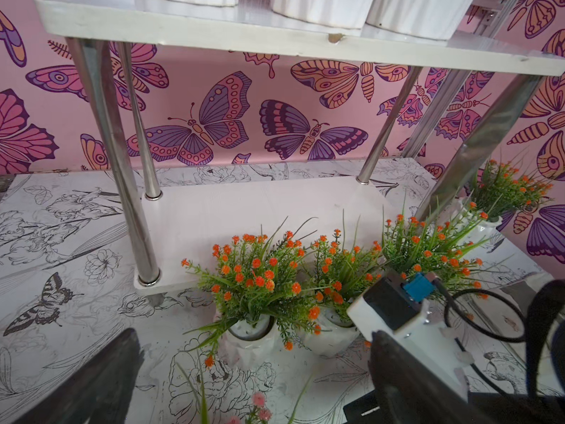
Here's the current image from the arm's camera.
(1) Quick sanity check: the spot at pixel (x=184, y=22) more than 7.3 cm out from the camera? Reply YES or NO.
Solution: YES
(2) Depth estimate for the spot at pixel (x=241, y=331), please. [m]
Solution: Depth: 0.291 m.
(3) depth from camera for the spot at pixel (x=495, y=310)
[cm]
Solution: That's 48.6 cm.
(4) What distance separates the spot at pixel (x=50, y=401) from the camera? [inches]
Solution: Around 2.2 in.
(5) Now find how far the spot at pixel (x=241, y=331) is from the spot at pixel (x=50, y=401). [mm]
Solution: They're about 253 mm apart.
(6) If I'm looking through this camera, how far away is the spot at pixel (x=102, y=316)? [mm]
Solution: I'd say 324 mm.
